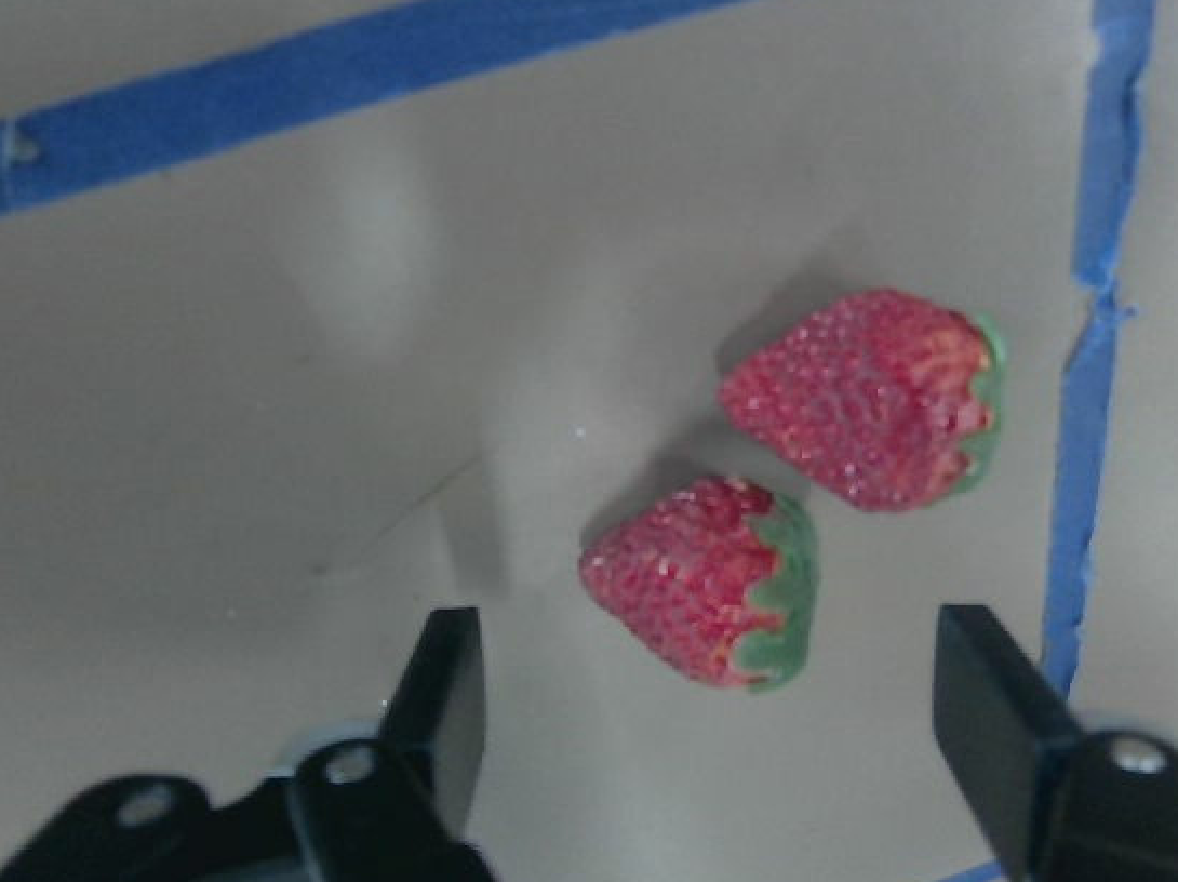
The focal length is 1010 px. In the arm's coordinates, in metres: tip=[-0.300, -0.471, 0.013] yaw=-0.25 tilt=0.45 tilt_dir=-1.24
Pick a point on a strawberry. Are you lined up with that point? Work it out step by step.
Strawberry: pixel (710, 578)
Spot straight below the gripper: (710, 648)
Error right in the image ≈ -0.002 m
Error up in the image ≈ 0.021 m
Image right, in the arm's axes = (cos(yaw), sin(yaw)) = (cos(-0.25), sin(-0.25)) = (0.969, -0.247)
Image up, in the arm's axes = (-sin(yaw), cos(yaw)) = (0.247, 0.969)
Move = error right × image right + error up × image up = -0.002 × (0.969, -0.247) + 0.021 × (0.247, 0.969) = (0.003, 0.021) m
New position = tip + move = (-0.300, -0.471) + (0.003, 0.021) = (-0.297, -0.450) m
Length of the move = √(0.003² + 0.021²) = 0.021 m
Lined up (within 0.02 m)? 0.021 ≥ 0.02, so no
